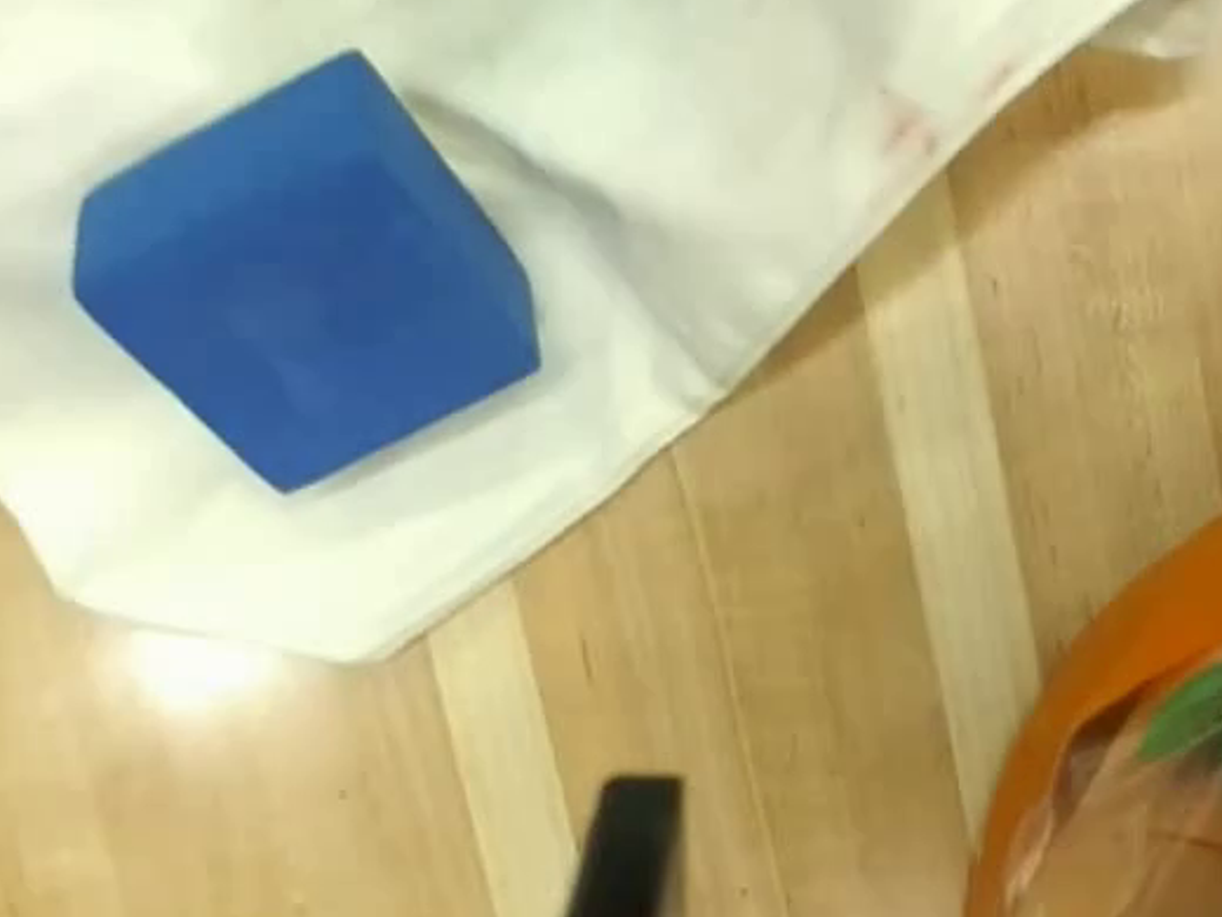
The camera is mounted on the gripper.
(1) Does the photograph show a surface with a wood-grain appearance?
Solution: Yes, it does.
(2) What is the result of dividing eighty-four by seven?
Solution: Twelve
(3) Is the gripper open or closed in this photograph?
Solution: Unclear; only one dark tip is visible.
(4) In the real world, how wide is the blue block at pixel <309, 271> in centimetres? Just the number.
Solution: 8.3
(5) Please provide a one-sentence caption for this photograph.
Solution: A blue block rests on a white cloth spread over a wooden surface, with part of an orange object at the right.
